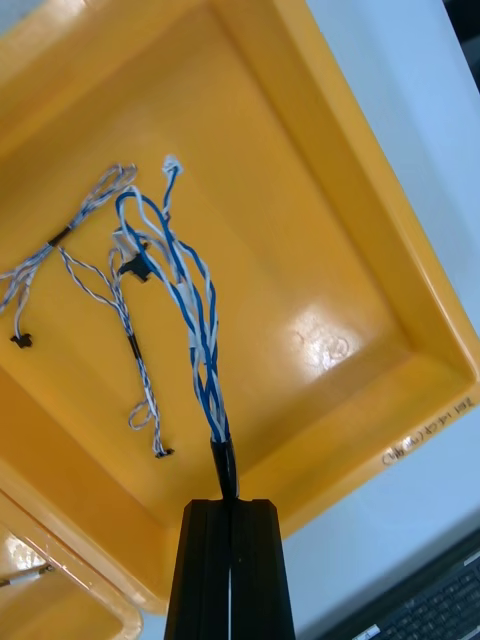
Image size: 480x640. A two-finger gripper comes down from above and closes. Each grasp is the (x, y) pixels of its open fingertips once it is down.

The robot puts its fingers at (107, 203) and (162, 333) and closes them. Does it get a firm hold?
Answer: No

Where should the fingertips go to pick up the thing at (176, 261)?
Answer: [[155, 284], [200, 408]]

